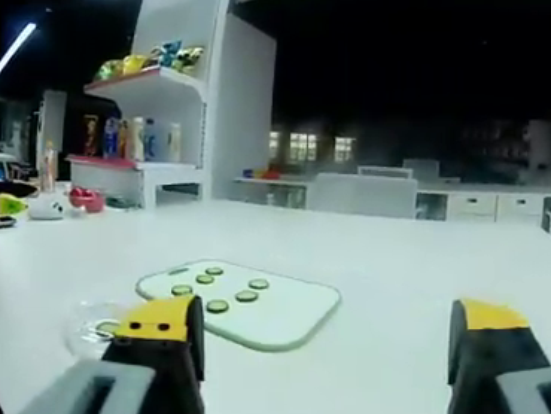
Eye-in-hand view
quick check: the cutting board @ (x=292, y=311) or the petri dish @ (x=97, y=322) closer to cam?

The petri dish.

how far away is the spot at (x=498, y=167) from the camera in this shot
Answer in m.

3.130 m.

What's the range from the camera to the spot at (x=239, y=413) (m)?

0.225 m.

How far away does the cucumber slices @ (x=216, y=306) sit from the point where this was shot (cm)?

40.9 cm.

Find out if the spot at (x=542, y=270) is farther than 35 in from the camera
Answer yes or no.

No.

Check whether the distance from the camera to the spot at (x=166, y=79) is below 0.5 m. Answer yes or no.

No.

